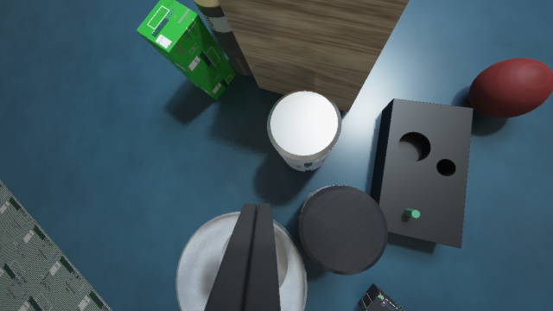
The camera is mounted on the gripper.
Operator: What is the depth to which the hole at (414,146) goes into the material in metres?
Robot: 0.019
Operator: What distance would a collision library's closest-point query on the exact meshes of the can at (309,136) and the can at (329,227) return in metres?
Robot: 0.026
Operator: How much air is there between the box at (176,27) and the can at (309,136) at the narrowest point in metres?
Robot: 0.127
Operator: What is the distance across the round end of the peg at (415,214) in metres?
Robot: 0.008
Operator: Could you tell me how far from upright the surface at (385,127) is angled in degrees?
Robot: 1
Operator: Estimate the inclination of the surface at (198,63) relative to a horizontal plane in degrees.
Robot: 90
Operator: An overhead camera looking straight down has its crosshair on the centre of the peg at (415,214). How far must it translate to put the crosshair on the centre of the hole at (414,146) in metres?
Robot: 0.076
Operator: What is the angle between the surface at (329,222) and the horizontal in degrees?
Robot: 0
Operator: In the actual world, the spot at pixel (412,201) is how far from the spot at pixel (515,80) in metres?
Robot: 0.162
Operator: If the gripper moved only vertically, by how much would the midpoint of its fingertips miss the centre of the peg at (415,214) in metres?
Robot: 0.136
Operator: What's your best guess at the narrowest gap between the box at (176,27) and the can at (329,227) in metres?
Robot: 0.204
